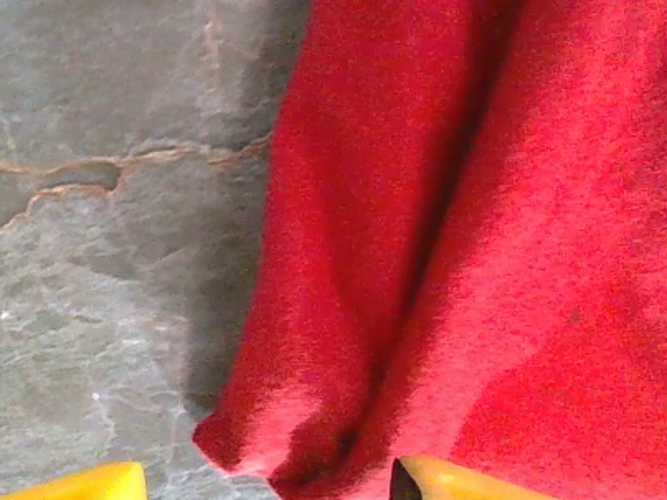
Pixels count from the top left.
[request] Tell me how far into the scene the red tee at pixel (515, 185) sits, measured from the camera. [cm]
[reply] 9.0
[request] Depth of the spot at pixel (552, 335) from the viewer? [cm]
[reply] 11.4
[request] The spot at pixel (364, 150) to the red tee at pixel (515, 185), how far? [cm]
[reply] 2.1
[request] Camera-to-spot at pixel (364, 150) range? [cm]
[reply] 9.1
